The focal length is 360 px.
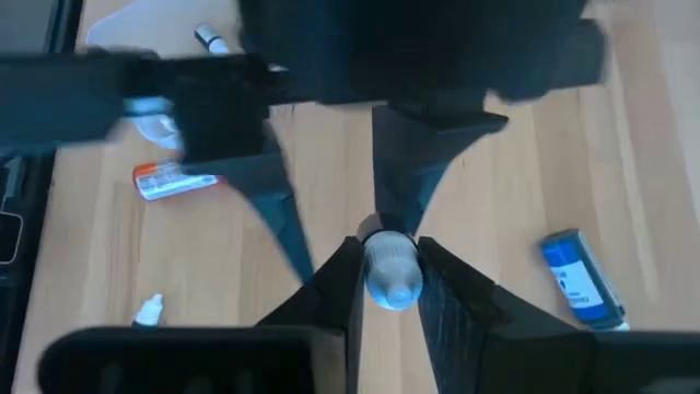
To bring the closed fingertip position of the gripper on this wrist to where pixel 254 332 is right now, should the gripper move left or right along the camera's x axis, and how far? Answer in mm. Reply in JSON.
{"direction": "left", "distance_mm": 21}

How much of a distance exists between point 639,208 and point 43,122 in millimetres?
430

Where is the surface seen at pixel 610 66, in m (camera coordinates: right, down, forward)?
(0.271, -0.135, 0.364)

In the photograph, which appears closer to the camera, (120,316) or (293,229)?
(293,229)

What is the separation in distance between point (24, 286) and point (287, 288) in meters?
0.236

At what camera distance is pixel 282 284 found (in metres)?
0.318

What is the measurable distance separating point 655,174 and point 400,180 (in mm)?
338

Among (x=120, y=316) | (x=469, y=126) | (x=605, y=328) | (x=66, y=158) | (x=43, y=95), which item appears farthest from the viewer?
(x=66, y=158)

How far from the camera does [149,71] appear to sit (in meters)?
0.102

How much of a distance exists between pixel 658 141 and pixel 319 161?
1.095 ft

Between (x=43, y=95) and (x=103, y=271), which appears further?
(x=103, y=271)

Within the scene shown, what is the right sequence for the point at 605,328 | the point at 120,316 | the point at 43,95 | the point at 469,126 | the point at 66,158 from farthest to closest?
the point at 66,158 → the point at 120,316 → the point at 605,328 → the point at 469,126 → the point at 43,95

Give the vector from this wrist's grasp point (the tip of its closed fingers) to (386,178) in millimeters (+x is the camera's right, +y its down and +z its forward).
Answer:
(6, -27, 47)

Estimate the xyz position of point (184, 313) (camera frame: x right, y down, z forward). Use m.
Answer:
(-0.145, 0.102, 0.312)

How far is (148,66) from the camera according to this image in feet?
0.337

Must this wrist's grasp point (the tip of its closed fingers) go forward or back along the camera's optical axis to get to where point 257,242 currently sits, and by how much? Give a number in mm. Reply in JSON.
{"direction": "forward", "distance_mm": 217}

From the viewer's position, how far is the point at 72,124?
93mm

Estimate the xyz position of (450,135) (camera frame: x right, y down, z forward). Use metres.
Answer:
(0.034, -0.021, 0.120)

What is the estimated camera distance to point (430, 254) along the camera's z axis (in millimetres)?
92

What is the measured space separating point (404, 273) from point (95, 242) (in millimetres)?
338

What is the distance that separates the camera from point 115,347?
0.118ft

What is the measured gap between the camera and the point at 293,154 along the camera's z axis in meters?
0.343

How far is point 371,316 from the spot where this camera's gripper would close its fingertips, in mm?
220

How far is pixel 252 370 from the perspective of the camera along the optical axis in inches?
1.44

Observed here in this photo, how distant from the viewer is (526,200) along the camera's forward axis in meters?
0.335

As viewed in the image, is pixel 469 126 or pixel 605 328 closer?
pixel 469 126

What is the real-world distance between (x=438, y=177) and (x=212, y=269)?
251 mm
